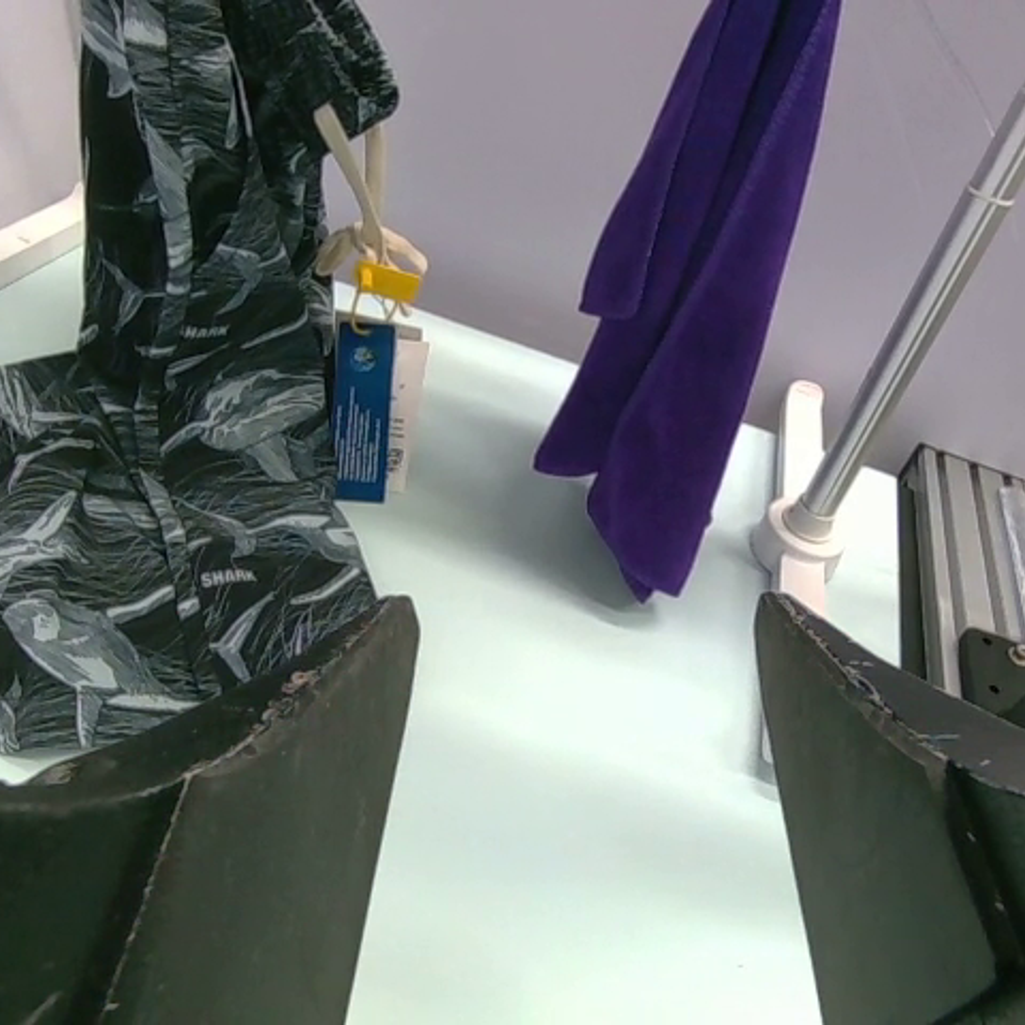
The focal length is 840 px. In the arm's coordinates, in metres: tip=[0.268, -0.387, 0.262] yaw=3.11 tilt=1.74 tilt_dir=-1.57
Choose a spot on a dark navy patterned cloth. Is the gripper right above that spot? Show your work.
Dark navy patterned cloth: at (150, 545)
Going straight down, the gripper lands: below the image
Offset right in the image ≈ -0.179 m
Offset up in the image ≈ 0.208 m
Image right, in the arm's axes = (cos(yaw), sin(yaw)) = (cos(3.11), sin(3.11)) = (-1.000, 0.032)
Image up, in the arm's axes = (-sin(yaw), cos(yaw)) = (-0.032, -1.000)
Move = offset right × image right + offset up × image up = -0.179 × (-1.000, 0.032) + 0.208 × (-0.032, -1.000) = (0.172, -0.214) m
Goal = tip + move = (0.268, -0.387) + (0.172, -0.214) = (0.440, -0.601) m
Distance to move = √(0.172² + (-0.214)²) = 0.275 m
Lined up (within 0.02 m)? 0.275 ≥ 0.02, so no
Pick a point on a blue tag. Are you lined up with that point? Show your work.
Blue tag: at (364, 374)
Going straight down, the gripper lands: below the image
Offset right in the image ≈ -0.103 m
Offset up in the image ≈ 0.357 m
Image right, in the arm's axes = (cos(yaw), sin(yaw)) = (cos(3.11), sin(3.11)) = (-1.000, 0.032)
Image up, in the arm's axes = (-sin(yaw), cos(yaw)) = (-0.032, -1.000)
Move = offset right × image right + offset up × image up = -0.103 × (-1.000, 0.032) + 0.357 × (-0.032, -1.000) = (0.092, -0.360) m
Goal = tip + move = (0.268, -0.387) + (0.092, -0.360) = (0.360, -0.747) m
Distance to move = √(0.092² + (-0.360)²) = 0.372 m
Lined up (within 0.02 m)? 0.372 ≥ 0.02, so no
